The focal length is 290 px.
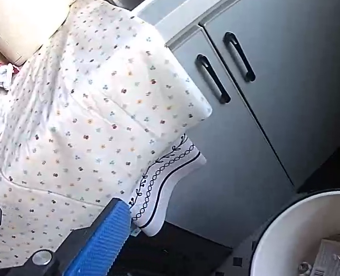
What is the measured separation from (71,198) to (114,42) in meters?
0.264

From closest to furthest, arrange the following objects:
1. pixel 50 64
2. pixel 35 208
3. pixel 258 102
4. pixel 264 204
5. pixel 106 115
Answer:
pixel 106 115, pixel 35 208, pixel 50 64, pixel 258 102, pixel 264 204

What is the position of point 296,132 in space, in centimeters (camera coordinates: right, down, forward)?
(34.4, -1.3, 72.8)

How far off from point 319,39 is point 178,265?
0.785m

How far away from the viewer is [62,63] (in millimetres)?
458

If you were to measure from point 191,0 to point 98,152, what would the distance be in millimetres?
265

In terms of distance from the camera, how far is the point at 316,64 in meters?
0.594

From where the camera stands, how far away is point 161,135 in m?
0.473

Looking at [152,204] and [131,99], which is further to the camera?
[152,204]

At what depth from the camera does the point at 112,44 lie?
404 millimetres

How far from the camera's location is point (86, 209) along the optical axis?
1.589ft

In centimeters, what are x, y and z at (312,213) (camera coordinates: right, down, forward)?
(22.0, 12.6, 40.4)

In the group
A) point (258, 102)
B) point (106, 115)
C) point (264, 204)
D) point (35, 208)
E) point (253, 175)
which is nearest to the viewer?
point (106, 115)

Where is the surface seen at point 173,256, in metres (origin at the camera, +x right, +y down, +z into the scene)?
(-0.005, 0.358, 0.828)

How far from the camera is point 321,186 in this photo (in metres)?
0.978

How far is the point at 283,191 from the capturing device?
0.927 metres

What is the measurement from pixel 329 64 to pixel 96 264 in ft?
2.318

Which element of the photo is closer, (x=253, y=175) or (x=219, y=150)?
(x=219, y=150)

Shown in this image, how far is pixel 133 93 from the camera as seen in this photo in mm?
416

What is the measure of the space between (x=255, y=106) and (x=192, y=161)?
178 mm

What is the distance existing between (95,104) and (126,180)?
0.480 feet

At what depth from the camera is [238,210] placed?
852 millimetres
